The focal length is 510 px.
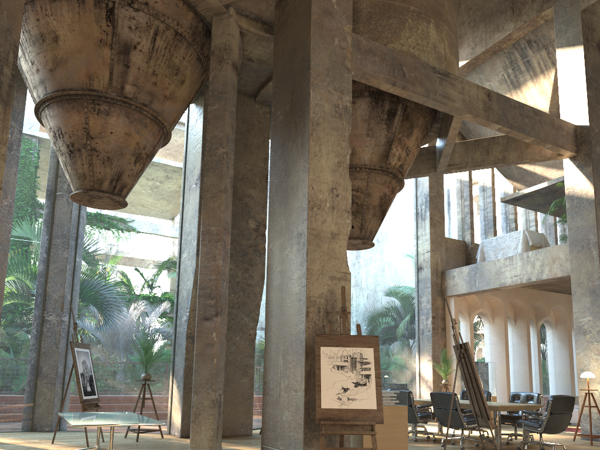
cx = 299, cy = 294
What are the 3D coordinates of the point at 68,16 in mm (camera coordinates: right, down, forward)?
(-3080, -3701, 6843)

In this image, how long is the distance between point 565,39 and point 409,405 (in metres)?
8.57

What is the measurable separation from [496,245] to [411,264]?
47.7 meters

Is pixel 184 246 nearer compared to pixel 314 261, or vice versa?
pixel 314 261

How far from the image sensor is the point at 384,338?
55.2 m

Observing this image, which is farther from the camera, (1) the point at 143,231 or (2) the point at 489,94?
(1) the point at 143,231

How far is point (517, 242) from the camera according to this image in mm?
12867

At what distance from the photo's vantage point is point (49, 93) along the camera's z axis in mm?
7225

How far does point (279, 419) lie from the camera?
6199 millimetres

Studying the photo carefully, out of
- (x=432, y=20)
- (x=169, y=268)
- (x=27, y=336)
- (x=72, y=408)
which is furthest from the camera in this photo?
(x=169, y=268)

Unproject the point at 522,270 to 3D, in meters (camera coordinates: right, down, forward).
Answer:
(5.15, -0.56, 11.90)

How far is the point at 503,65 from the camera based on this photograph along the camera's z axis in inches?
521

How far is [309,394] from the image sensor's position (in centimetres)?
576

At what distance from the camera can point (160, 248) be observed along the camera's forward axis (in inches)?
927

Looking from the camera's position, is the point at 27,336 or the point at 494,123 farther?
the point at 27,336

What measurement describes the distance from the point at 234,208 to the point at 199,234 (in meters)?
0.88

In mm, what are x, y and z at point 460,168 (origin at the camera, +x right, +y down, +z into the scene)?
(3547, -2793, 11397)

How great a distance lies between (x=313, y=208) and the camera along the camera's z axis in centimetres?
611

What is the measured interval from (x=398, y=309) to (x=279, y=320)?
4896 cm

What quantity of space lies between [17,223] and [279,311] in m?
39.2

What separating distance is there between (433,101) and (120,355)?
1430 inches

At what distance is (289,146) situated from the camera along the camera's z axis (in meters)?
6.68

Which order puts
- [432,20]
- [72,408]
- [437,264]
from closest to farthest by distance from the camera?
[432,20] → [437,264] → [72,408]
